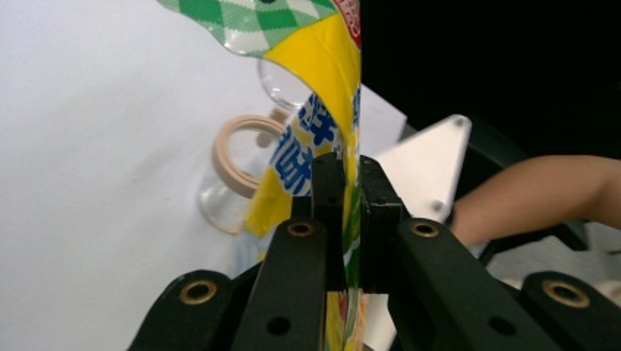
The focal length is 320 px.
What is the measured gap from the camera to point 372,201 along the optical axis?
0.264 ft

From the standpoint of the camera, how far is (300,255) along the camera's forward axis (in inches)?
2.58

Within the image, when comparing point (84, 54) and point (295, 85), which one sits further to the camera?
point (84, 54)

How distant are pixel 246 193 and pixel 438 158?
0.14m

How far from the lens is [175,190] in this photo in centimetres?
31.4

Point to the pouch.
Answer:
(330, 88)

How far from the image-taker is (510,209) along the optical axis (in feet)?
1.12

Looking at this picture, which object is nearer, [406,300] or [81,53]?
[406,300]

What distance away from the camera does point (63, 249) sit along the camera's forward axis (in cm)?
24.9

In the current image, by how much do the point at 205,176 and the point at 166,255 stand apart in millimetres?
92

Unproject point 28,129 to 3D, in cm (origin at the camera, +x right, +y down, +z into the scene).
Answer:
(-25.4, -4.1, 28.5)

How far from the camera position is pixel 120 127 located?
324 millimetres

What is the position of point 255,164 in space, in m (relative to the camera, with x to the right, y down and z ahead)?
(-0.063, -0.012, 0.374)

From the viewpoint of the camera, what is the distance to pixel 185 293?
5.8 cm

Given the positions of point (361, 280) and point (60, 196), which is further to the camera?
point (60, 196)

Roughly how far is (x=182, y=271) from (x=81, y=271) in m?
0.07

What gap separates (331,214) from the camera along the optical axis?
0.08m

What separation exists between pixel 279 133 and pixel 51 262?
0.679 feet
